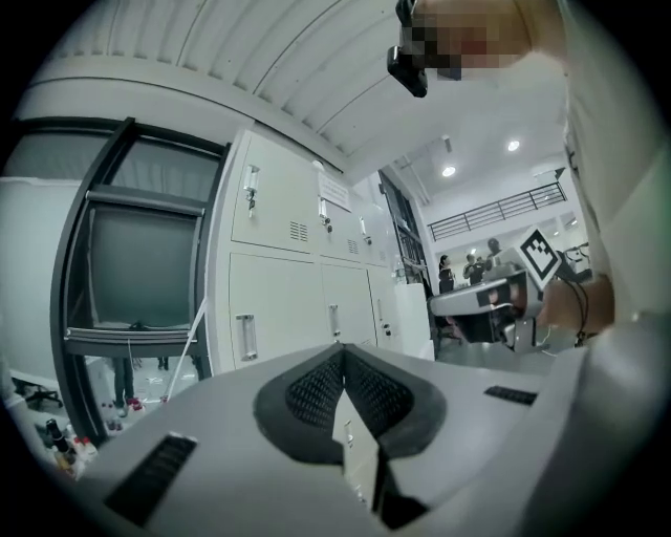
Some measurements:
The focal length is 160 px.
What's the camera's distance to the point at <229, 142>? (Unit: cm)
98.3 cm

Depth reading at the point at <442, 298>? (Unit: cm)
17.0 cm

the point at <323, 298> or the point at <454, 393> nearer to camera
The point at <454, 393>

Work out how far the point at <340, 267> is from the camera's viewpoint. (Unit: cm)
61.9 cm

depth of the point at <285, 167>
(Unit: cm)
52.3 cm

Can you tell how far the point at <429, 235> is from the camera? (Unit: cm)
551.6 cm

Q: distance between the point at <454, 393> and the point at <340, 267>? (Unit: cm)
58.1 cm

